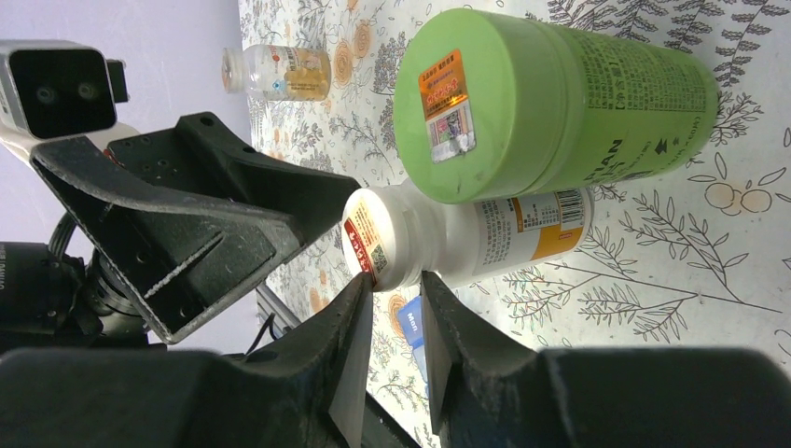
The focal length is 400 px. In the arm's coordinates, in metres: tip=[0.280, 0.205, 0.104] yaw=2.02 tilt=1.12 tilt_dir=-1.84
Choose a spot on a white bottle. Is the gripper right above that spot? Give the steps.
White bottle: at (470, 242)
Where the gripper would land: (397, 278)
Offset right in the picture ≈ 0.013 m
Offset up in the picture ≈ 0.013 m
Picture right, in the arm's axes = (cos(yaw), sin(yaw)) = (cos(2.02), sin(2.02)) = (-0.434, 0.901)
Picture up, in the arm's axes = (-sin(yaw), cos(yaw)) = (-0.901, -0.434)
Move = offset right · picture right + offset up · picture up = 0.013 · (-0.434, 0.901) + 0.013 · (-0.901, -0.434) = (-0.017, 0.006) m
New position = tip + move = (0.280, 0.205) + (-0.017, 0.006) = (0.263, 0.211) m
Length of the move = √((-0.017)² + 0.006²) = 0.018 m
Lined up (within 0.02 m)? 0.018 < 0.02, so yes
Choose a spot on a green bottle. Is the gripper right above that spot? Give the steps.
Green bottle: at (545, 107)
Where the gripper would land: (397, 278)
Offset right in the picture ≈ 0.058 m
Offset up in the picture ≈ 0.058 m
Picture right, in the arm's axes = (cos(yaw), sin(yaw)) = (cos(2.02), sin(2.02)) = (-0.434, 0.901)
Picture up, in the arm's axes = (-sin(yaw), cos(yaw)) = (-0.901, -0.434)
Move = offset right · picture right + offset up · picture up = 0.058 · (-0.434, 0.901) + 0.058 · (-0.901, -0.434) = (-0.077, 0.027) m
New position = tip + move = (0.280, 0.205) + (-0.077, 0.027) = (0.203, 0.232) m
Length of the move = √((-0.077)² + 0.027²) = 0.082 m
Lined up (within 0.02 m)? 0.082 ≥ 0.02, so no
